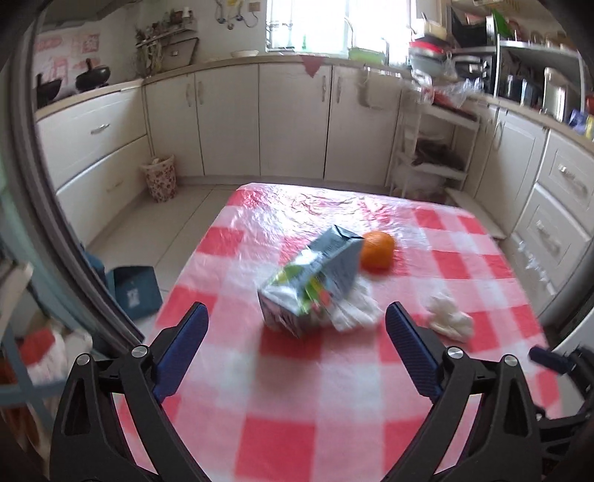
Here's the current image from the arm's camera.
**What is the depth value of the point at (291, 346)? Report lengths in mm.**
190

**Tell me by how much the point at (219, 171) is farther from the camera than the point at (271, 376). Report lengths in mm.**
1152

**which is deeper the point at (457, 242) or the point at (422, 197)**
point at (422, 197)

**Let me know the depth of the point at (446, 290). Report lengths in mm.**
240

